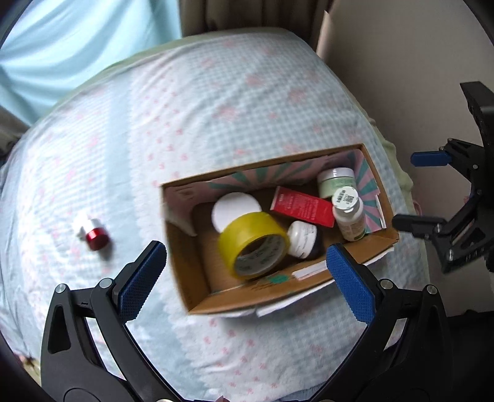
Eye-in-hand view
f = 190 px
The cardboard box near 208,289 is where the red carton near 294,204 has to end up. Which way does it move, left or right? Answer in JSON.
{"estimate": "left"}
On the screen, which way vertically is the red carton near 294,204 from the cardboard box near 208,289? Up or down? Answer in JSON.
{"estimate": "up"}
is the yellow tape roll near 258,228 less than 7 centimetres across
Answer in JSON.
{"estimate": false}
